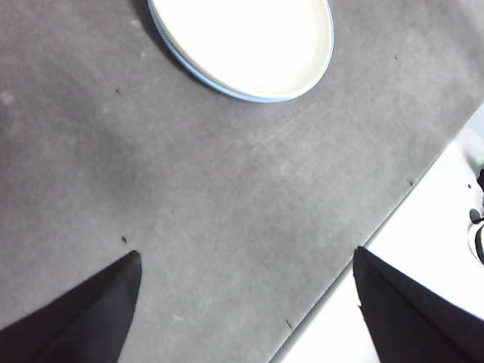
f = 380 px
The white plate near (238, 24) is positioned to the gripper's left.
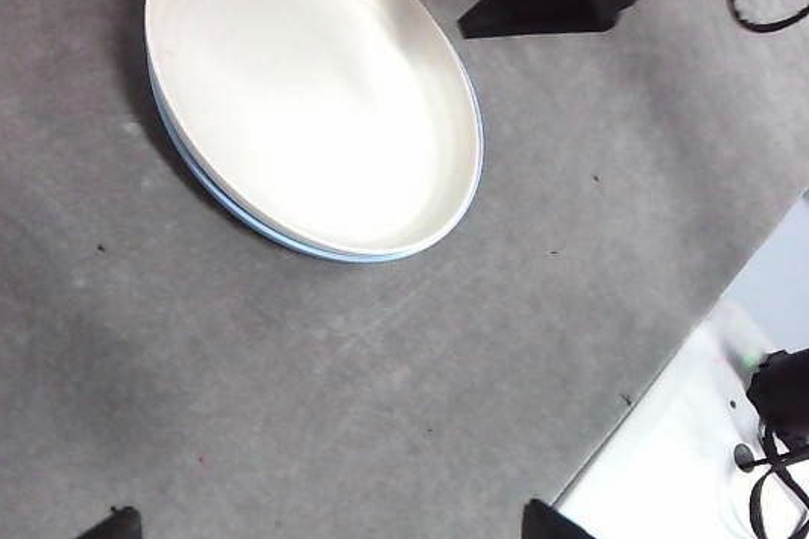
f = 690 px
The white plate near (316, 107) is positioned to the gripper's left.
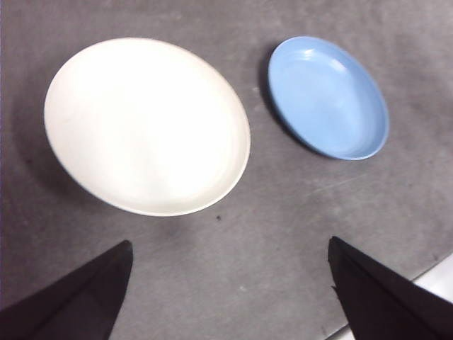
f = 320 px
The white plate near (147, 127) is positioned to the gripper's left.
